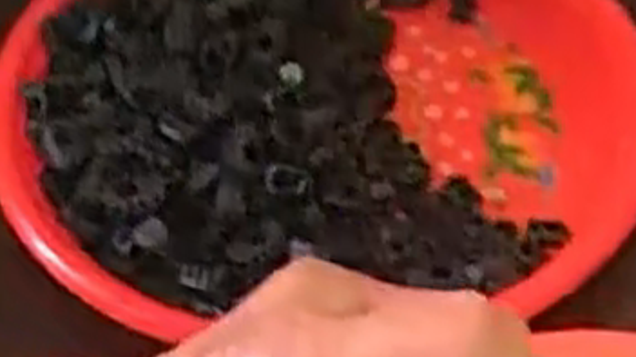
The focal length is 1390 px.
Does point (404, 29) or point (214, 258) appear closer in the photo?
point (214, 258)

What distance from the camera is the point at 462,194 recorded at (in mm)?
505

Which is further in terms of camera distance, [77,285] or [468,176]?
[468,176]

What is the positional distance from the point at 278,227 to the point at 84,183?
2.93 inches

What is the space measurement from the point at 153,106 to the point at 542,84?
152 millimetres

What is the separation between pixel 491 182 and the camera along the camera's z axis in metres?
0.51

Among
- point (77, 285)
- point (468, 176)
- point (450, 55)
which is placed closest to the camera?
point (77, 285)

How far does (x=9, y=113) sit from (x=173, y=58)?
6.3 centimetres

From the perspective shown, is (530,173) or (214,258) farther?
(530,173)

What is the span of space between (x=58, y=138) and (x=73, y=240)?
48 mm

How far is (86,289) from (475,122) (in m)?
0.17

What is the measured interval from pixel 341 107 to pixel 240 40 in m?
0.05

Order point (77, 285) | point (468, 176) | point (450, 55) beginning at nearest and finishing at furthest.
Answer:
1. point (77, 285)
2. point (468, 176)
3. point (450, 55)

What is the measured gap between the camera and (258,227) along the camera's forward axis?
1.535 feet

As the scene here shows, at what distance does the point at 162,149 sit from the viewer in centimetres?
49.4

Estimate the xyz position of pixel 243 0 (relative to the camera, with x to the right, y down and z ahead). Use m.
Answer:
(-0.028, -0.067, 0.520)

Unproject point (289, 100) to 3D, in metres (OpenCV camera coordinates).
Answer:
(-0.011, -0.029, 0.517)

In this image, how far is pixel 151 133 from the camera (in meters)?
0.50

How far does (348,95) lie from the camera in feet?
1.72

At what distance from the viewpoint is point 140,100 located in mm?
507

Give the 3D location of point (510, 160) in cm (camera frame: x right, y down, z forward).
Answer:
(7.3, -0.7, 52.5)

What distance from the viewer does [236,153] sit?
19.48 inches

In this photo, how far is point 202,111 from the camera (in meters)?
0.50
